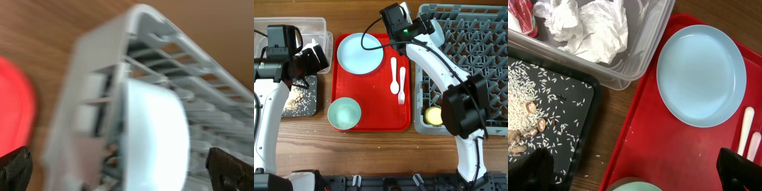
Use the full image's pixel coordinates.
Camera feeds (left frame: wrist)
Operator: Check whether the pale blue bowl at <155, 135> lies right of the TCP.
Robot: Yes.
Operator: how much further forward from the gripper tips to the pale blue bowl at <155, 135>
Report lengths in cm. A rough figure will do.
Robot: About 4 cm.
